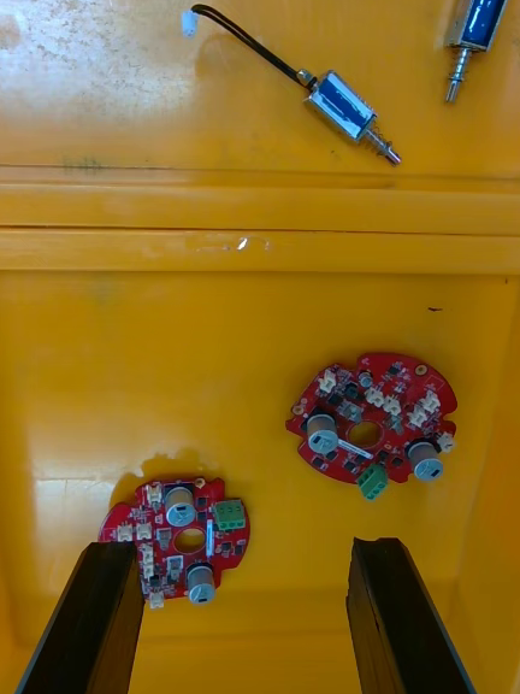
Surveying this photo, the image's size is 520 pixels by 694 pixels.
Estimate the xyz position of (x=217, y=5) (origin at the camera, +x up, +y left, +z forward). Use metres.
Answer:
(0.148, 0.018, 0.198)

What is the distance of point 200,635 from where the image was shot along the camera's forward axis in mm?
334

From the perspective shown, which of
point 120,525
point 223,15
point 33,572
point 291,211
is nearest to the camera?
point 291,211

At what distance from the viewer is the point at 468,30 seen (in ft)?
0.650

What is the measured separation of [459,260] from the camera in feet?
0.596

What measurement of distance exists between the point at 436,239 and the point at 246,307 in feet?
0.340

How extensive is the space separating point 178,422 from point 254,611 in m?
0.157

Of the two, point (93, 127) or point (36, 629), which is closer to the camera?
point (93, 127)

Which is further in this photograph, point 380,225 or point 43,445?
point 43,445

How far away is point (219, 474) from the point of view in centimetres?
28.5

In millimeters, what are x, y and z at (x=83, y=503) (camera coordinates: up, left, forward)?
(-95, 107, 286)

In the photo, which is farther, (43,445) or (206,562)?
(206,562)

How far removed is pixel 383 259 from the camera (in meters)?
0.179

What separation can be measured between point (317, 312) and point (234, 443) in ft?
0.299

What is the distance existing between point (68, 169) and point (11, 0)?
0.229 ft

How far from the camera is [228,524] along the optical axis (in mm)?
277

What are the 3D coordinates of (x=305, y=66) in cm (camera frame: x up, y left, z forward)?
(12.7, -2.1, 21.0)

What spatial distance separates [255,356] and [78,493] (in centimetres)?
13.7

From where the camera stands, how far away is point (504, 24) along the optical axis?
210mm

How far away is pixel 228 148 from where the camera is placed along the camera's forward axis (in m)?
0.220

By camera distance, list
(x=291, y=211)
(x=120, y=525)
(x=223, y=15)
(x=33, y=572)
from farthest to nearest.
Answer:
(x=33, y=572)
(x=120, y=525)
(x=223, y=15)
(x=291, y=211)

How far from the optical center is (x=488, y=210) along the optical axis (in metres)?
0.175

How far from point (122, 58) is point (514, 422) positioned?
0.274 metres
